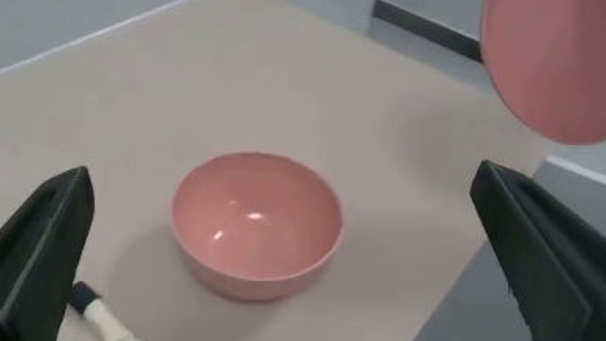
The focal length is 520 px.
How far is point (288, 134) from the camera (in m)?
0.619
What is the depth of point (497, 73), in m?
0.418
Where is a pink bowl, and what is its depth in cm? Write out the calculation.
Position in the image: (258, 221)
Endpoints: (172, 227), (341, 227)
Apparent span = 341 - 172 = 169 px
Physical span ≈ 14.8 cm
Depth = focal length * physical span / apparent span = 520 * 14.8 / 169 = 45.5 cm
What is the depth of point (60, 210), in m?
0.108
